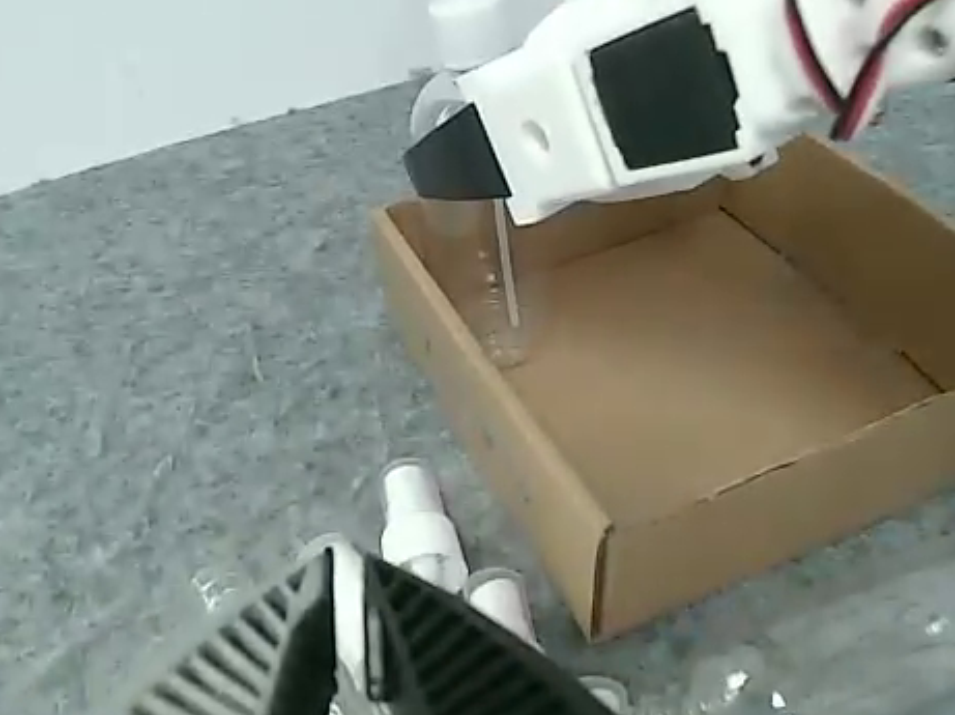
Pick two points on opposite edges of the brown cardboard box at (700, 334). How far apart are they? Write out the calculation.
Real span ≈ 17.5 cm
Edges: (463, 438), (949, 226)
Apparent span = √((949 - 463)² + (438 - 226)²) = 530 px
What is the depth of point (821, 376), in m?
0.344
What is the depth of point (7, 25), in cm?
49.0
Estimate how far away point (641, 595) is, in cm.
25.9
